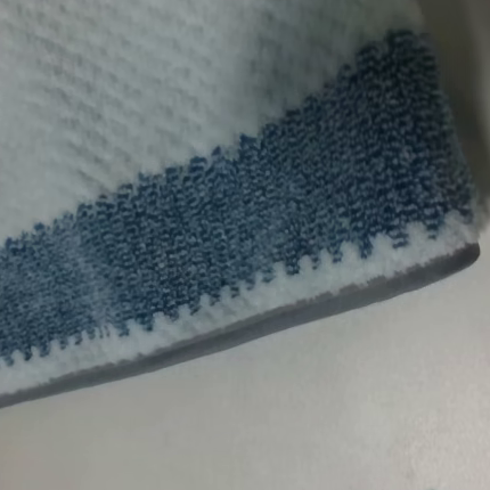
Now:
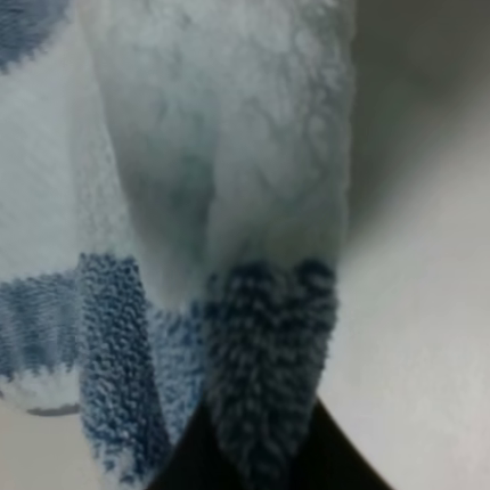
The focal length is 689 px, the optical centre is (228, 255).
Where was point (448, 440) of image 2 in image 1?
[340, 459]
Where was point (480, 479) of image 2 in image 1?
out of view
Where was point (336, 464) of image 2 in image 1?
on the gripper
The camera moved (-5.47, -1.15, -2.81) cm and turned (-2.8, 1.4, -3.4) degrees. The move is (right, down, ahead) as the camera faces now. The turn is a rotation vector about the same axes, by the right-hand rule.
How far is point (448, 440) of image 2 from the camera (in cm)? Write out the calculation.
Same point in image 1: (340, 459)
Lens distortion: small
With the camera's turn undone = (340, 459) rotated by (2.8, -1.4, 3.4) degrees = (310, 428)
Parallax in x = 310 − 448 = -138 px
Pixels from centre = 310 − 228 = 82 px
Depth = (focal length × move right − pixels from centre × move ahead) / parallax = (689 × (-5.47) − 82 × (-2.81)) / (-138) = (-3768.83 − (-230.42)) / (-138) = -3538.41 / (-138) = 25.6 cm
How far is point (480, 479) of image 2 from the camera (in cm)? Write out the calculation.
Same point in image 1: out of view, so can't triangulate
Depth by eye ≈ 26.0 cm
